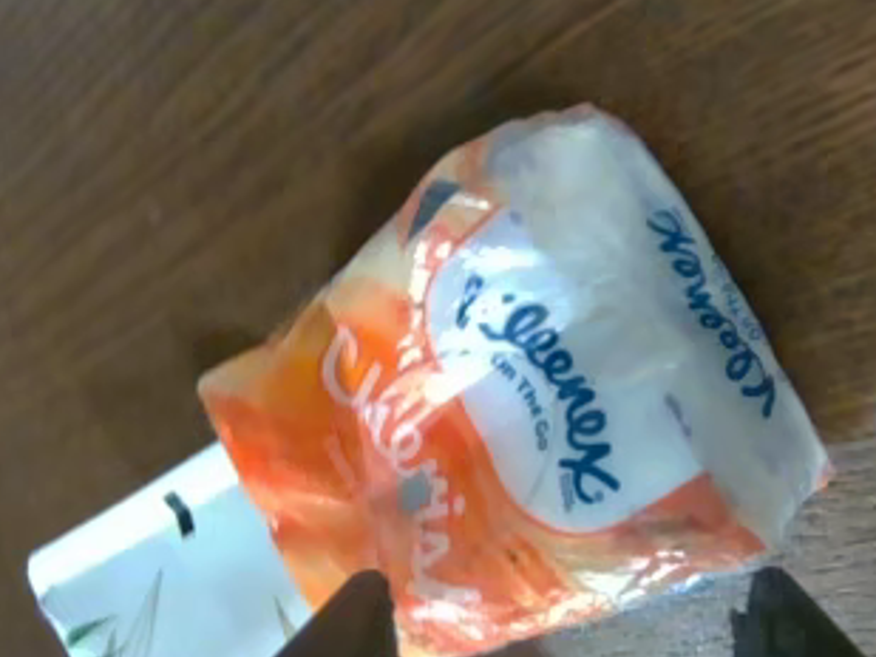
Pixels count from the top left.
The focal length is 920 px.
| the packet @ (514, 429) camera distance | 10.3 centimetres |
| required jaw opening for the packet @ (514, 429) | 5.1 centimetres |
